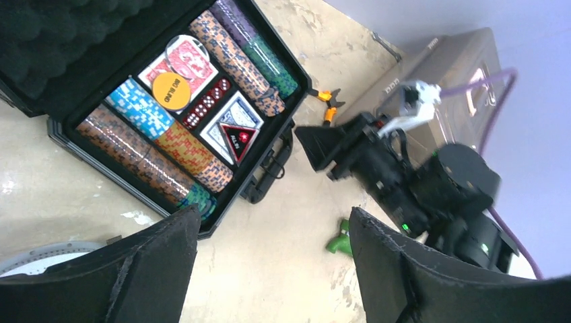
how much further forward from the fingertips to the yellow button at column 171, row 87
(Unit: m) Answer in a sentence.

To be level with the yellow button at column 171, row 87, the gripper must still advance 0.235m.

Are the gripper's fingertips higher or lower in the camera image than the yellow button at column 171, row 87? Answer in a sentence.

In the camera image, the gripper's fingertips appear lower than the yellow button at column 171, row 87.

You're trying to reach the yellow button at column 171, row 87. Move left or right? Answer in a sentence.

To grasp the yellow button at column 171, row 87, the jaws have to slide left.

